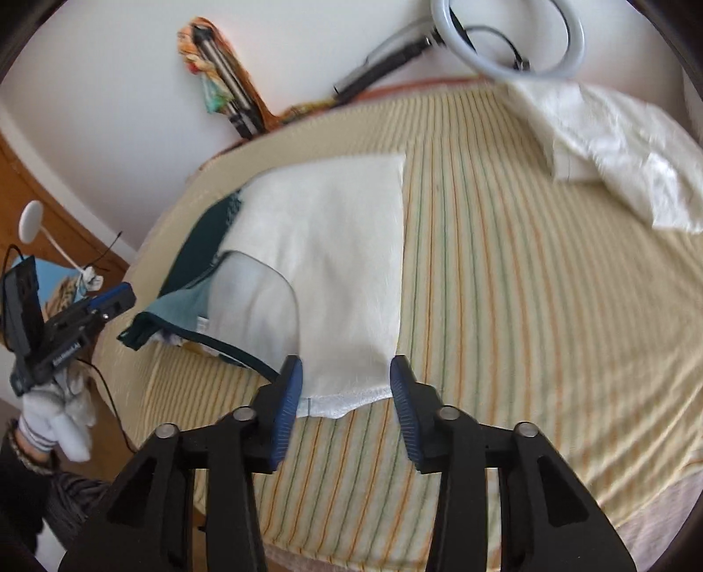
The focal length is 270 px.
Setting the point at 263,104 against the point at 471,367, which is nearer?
the point at 471,367

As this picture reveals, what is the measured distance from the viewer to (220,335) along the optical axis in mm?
185

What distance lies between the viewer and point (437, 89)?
29.6 centimetres

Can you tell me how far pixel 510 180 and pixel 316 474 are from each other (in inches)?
9.21

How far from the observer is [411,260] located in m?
0.167

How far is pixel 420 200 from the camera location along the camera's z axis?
0.188 meters

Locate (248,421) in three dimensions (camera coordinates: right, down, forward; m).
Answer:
(-0.029, 0.038, 0.070)

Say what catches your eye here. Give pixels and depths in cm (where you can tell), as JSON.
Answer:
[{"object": "white cloth", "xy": [347, 247], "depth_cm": 18.0}, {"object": "crumpled white sheet", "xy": [615, 145]}]

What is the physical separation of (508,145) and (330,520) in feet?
1.012

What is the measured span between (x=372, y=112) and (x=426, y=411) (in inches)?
14.73

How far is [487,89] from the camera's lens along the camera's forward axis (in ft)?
0.827

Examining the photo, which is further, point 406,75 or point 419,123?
point 406,75

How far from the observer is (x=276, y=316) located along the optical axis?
0.177 metres

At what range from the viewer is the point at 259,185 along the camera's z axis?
0.228m

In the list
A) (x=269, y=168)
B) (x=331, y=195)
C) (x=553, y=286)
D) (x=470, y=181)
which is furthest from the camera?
(x=269, y=168)

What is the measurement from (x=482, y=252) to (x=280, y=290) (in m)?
0.137

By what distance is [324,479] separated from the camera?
11.9 centimetres

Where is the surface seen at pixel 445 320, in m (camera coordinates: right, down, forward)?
(0.054, 0.015, 0.138)
